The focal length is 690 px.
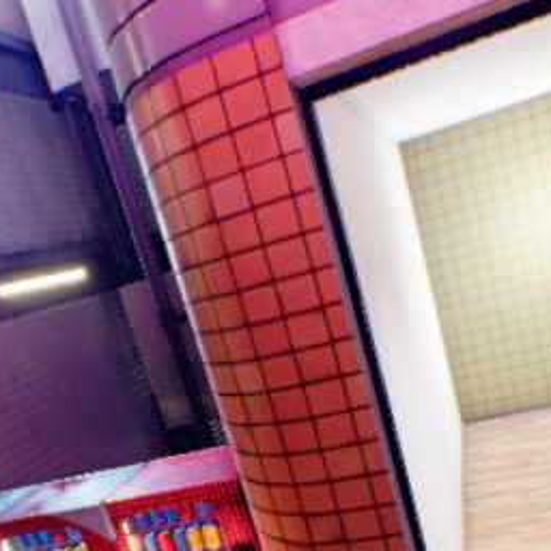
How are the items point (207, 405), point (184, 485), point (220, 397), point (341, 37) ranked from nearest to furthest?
point (341, 37) < point (220, 397) < point (184, 485) < point (207, 405)

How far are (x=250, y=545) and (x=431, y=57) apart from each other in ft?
10.6

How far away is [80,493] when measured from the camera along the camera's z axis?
5.34m

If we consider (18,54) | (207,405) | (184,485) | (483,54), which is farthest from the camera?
(18,54)

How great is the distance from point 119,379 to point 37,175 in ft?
10.2

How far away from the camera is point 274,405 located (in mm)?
3875

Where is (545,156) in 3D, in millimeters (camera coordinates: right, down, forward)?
(3780, -1531, 10447)

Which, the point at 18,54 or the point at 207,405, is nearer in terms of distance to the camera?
the point at 207,405

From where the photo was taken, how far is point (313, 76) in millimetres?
3764

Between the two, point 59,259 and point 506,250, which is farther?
point 506,250

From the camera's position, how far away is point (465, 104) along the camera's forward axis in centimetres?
841

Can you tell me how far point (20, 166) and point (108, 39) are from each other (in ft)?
20.2

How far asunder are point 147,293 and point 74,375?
5.04 ft

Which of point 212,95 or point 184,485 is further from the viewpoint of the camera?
point 184,485

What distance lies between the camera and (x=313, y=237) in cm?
369

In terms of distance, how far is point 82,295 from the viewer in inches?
403

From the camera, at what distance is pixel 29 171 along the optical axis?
9.97m

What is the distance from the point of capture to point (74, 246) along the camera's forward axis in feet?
33.8

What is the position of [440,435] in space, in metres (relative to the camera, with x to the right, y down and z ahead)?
(1.78, 1.77, 7.31)

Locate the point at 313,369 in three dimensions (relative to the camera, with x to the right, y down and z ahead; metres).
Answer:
(0.20, 0.54, 3.76)

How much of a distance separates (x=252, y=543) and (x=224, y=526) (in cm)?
24

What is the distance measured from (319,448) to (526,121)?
315 inches

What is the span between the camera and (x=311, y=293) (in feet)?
12.2
